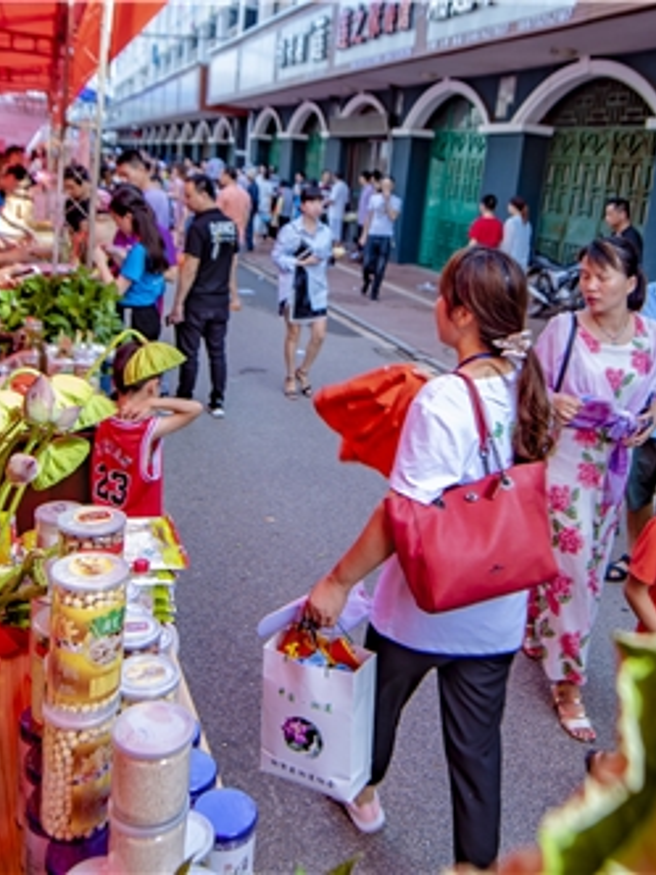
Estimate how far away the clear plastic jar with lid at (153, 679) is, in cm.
156.8
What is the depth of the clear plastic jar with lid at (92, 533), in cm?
165.2
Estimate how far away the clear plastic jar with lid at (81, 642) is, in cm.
135.5
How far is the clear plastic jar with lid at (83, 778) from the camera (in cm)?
138.4
